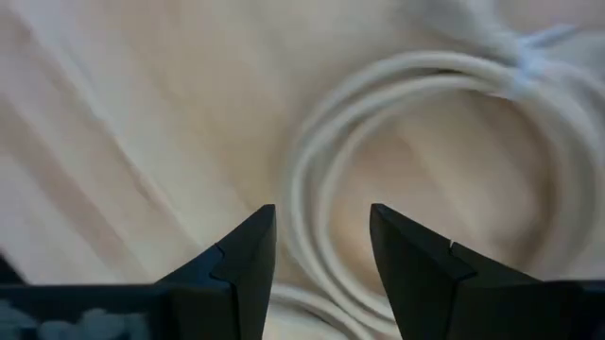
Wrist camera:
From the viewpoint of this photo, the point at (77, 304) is 3.5 cm away.
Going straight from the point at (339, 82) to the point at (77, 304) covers 13.2 cm.
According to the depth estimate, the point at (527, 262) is 14.8 cm from the camera.
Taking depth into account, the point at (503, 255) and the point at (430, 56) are 10.4 cm apart.
